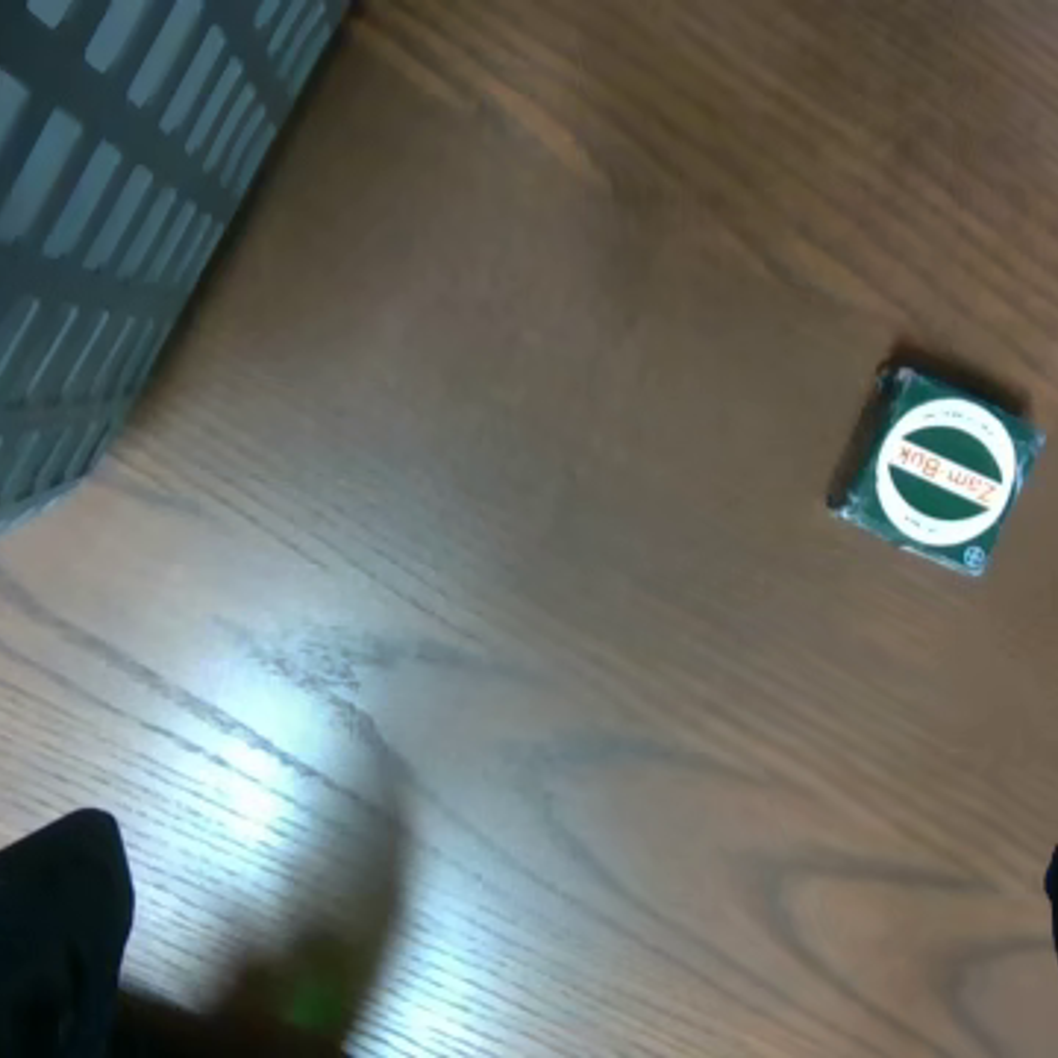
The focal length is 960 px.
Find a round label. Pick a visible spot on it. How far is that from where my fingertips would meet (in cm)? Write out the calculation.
Where the fingertips would meet: pixel (573, 869), depth ≈ 9.5 cm
Round label: pixel (944, 459), depth ≈ 36.2 cm
Forward = object depth - fingertip depth = 36.2 - 9.5 = 26.7 cm
Right of the fingertips ≈ 13.8 cm
Down from the fingertips ≈ -6.1 cm
Distance = √(forward² + right² + down²) = √(26.7² + 13.8² + (-6.1)²) = 30.7 cm
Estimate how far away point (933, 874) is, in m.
0.412
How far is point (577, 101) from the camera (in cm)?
35.9
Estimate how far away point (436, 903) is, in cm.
39.4
